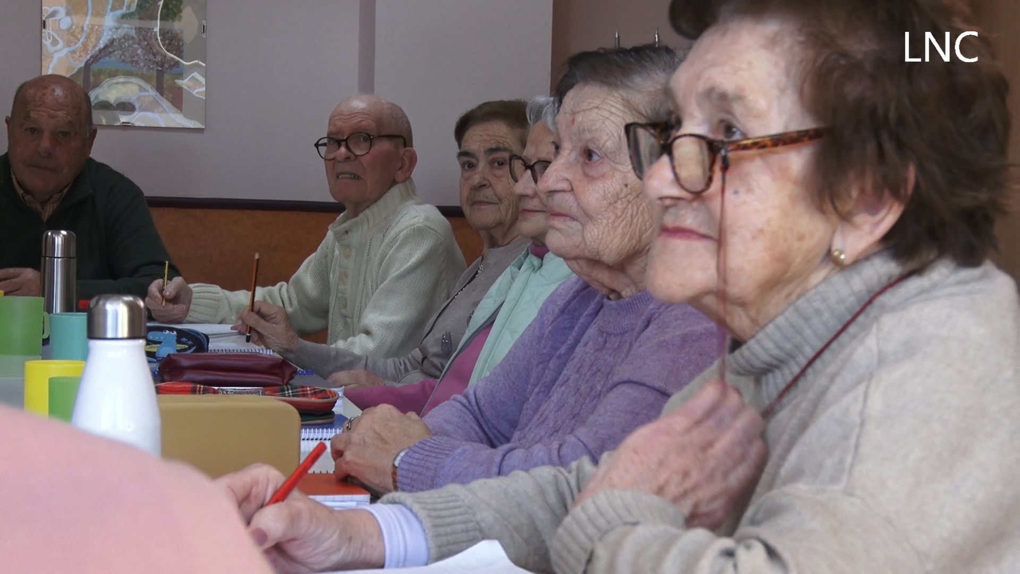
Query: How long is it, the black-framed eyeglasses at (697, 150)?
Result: 0.5 ft
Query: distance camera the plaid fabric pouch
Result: 6.6 ft
